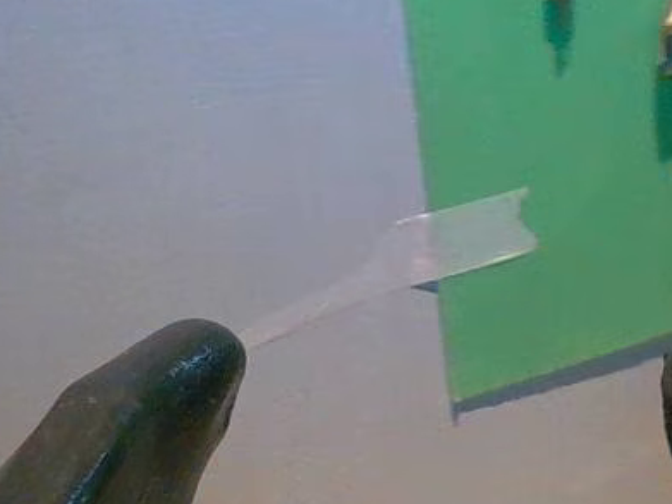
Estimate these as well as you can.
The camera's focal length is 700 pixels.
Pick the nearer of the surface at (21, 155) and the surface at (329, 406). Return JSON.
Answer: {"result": "surface at (21, 155)"}
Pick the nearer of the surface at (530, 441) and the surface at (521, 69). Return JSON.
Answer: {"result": "surface at (521, 69)"}
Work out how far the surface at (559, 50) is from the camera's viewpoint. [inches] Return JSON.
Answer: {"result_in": 16.5}
